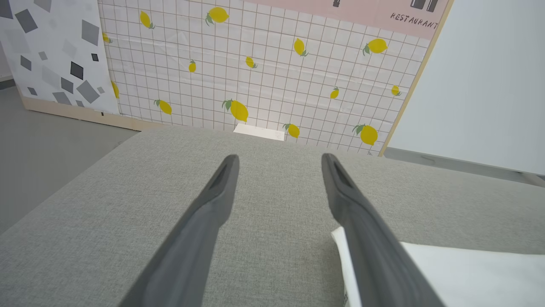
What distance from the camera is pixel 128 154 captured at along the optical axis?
1.133ft

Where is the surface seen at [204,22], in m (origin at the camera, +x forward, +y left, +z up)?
(0.771, 0.246, 0.455)

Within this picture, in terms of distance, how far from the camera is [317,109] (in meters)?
0.899

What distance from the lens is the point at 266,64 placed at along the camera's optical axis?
2.713 ft

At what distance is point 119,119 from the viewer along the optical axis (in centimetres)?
101.8

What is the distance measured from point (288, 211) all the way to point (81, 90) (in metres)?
1.185

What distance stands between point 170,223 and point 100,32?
96.9 cm

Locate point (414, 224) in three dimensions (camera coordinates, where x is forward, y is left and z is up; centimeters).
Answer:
(27.6, -19.5, -10.8)

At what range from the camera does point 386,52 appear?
766mm

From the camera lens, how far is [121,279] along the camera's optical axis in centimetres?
17.9

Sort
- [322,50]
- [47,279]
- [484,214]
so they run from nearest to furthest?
[47,279] → [484,214] → [322,50]

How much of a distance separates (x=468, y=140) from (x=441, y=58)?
501 mm

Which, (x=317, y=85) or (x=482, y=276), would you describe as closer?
(x=482, y=276)

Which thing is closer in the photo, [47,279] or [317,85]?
[47,279]

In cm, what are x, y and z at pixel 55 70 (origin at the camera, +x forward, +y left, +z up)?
(91.1, 97.8, 34.1)

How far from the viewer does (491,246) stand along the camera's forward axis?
25.8cm

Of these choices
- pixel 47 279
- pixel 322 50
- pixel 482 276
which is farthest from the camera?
pixel 322 50

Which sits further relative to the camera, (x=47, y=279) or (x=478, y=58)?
(x=478, y=58)

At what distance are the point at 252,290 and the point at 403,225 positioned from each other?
211 mm

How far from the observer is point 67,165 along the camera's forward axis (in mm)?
793

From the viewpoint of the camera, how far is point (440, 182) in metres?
0.386

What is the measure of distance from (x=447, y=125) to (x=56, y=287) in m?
1.421

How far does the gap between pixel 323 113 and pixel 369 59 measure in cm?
26.3
